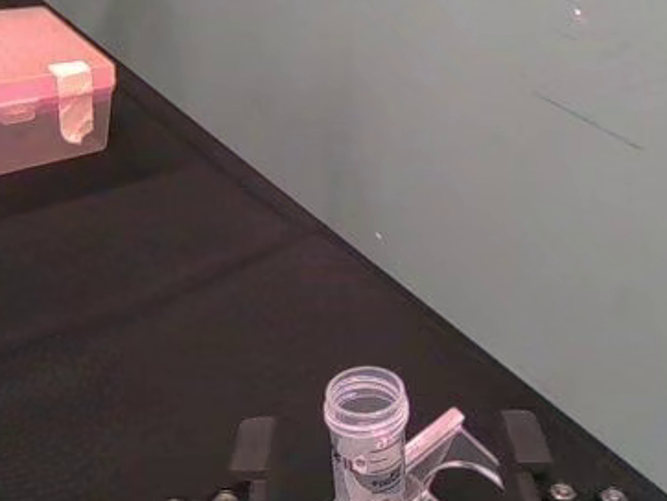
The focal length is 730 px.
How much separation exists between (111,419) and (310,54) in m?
0.65

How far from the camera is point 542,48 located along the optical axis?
65.4 cm

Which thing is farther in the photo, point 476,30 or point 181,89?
point 181,89

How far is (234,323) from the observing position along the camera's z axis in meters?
0.34

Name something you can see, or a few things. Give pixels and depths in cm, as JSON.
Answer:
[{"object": "test tube", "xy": [367, 415], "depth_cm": 15.9}]

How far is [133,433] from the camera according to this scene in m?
0.29

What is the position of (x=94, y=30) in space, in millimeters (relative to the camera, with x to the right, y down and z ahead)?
(-396, -366, 1189)

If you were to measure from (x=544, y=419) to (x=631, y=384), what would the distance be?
1.438 feet

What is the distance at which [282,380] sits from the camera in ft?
1.05

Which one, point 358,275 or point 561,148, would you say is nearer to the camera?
point 358,275

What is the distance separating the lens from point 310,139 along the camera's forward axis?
91.5 centimetres

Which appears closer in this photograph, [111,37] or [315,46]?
[315,46]

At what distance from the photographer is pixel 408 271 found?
883mm

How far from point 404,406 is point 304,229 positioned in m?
0.25

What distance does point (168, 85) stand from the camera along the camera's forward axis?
3.590 ft

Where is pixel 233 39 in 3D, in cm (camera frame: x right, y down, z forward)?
(-13.3, -28.0, 94.7)

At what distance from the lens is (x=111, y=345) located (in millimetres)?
315

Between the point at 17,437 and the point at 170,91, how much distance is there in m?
0.89
